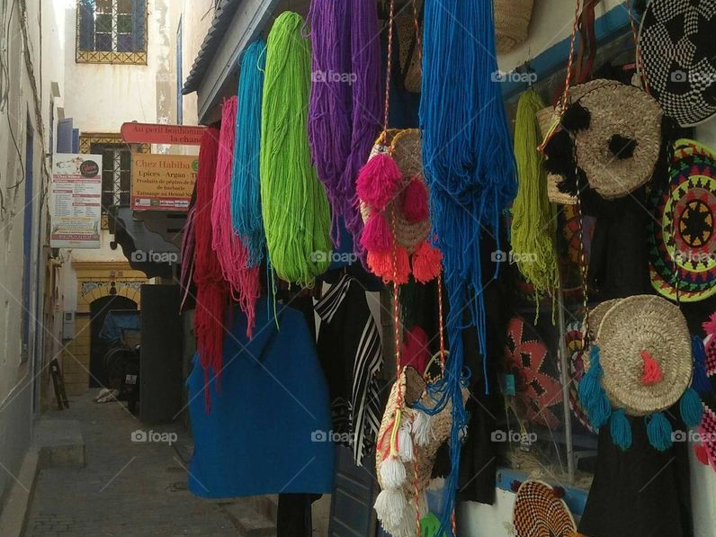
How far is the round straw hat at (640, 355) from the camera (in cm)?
223.8
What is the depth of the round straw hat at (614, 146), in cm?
240.0
